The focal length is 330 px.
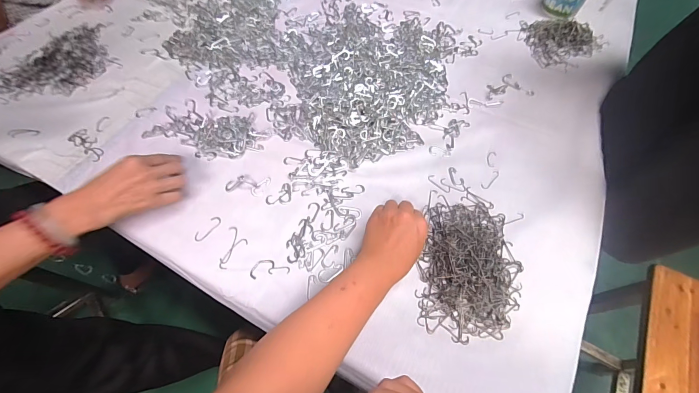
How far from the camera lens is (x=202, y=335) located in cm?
92.5

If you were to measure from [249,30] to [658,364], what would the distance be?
3.233 feet

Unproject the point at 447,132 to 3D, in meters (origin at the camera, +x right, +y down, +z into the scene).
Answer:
(0.173, -0.112, 0.575)

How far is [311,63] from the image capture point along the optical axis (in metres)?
0.661

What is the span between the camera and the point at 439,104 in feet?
1.997

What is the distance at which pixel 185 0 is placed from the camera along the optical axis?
2.546 feet

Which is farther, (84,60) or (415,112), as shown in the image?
(84,60)

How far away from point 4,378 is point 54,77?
55.0 cm

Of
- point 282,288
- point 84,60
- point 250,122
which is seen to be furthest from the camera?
point 84,60

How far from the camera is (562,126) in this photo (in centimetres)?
57.8

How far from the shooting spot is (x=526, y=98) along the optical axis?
0.619 m

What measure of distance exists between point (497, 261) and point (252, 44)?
628 mm

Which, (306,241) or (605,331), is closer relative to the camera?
(306,241)

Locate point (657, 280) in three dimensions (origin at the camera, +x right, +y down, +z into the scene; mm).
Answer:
(579, 158, 615)

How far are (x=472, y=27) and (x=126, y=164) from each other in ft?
2.387

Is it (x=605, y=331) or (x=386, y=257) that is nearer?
(x=386, y=257)

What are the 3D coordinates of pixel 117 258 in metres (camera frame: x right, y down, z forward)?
(-0.674, 0.181, 0.950)

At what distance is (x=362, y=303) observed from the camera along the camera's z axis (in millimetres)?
346

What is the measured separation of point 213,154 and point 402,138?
0.319 m

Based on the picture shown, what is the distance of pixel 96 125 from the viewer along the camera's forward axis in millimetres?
578

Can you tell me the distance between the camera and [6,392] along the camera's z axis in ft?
1.848

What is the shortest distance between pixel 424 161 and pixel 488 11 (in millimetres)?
477

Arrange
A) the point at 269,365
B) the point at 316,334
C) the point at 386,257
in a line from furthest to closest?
the point at 386,257 > the point at 316,334 > the point at 269,365
